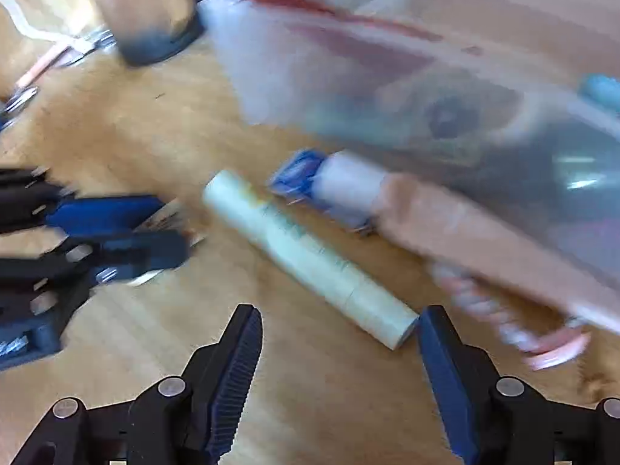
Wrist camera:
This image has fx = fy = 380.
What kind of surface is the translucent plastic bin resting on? The translucent plastic bin is resting on a wooden surface.
The pale green tube at (320,267) — depth? [millimetres] No need to be exact. 133 millimetres
Estimate the pale green tube at (320,267)'s real width, not how big it looks in the image. [millimetres] No need to be exact. 17 millimetres
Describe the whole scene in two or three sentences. A robot gripper with dark fingers reaches over a wooden surface with several small items on it. A pale green stick-like tube lies in the middle, with a pinkish-tan tube and a red-and-white twisted item nearby. A translucent plastic bin stands behind them, and another dark mechanical gripper comes in from the left.
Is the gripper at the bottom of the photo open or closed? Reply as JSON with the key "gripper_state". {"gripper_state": "open"}
